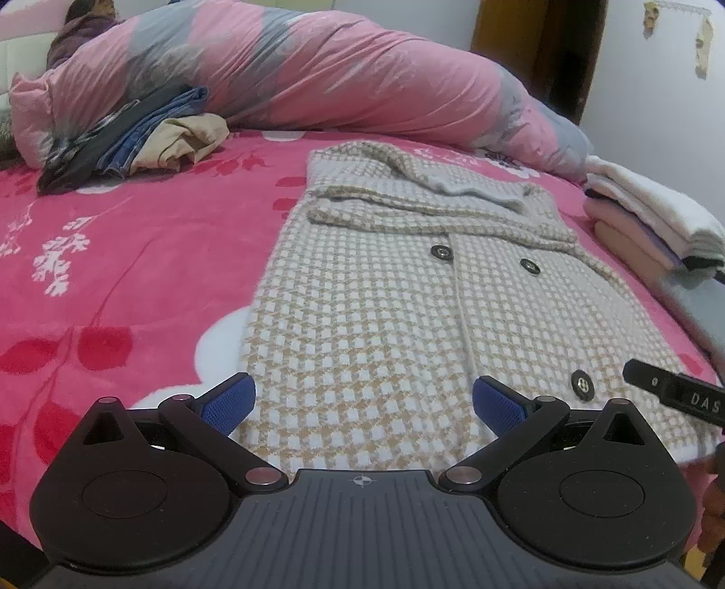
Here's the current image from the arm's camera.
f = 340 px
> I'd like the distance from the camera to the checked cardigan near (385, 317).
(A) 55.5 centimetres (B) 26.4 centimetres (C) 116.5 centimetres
(B)
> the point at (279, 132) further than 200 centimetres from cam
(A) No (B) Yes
(A)
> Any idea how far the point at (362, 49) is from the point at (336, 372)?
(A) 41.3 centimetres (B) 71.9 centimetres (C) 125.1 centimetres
(B)
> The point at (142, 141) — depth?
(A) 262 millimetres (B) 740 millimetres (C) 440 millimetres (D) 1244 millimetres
(C)
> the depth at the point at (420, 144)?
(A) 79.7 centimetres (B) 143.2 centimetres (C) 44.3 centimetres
(A)
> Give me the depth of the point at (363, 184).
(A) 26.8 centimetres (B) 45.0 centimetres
(B)
